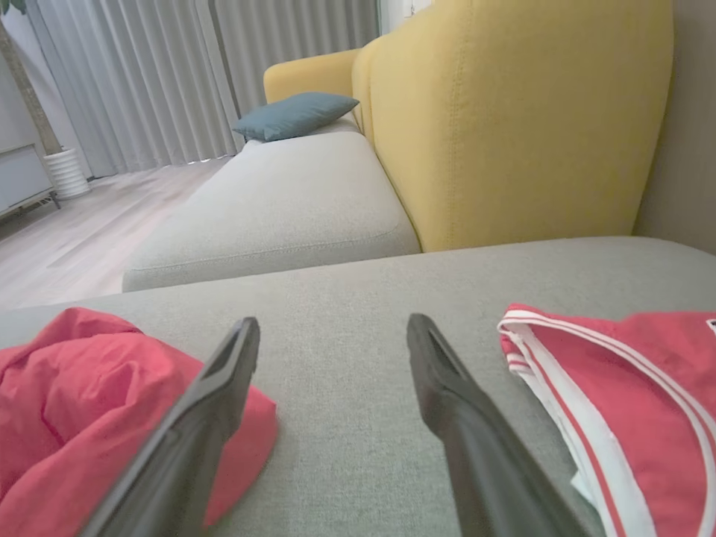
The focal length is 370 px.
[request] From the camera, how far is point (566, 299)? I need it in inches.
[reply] about 13.4 in
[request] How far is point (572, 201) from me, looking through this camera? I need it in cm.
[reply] about 55.6 cm
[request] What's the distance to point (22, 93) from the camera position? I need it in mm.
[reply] about 2649 mm
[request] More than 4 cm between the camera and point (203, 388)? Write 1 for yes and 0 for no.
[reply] 1
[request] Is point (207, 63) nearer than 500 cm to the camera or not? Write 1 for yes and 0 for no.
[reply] 1
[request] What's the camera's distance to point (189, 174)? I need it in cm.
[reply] about 309.0 cm
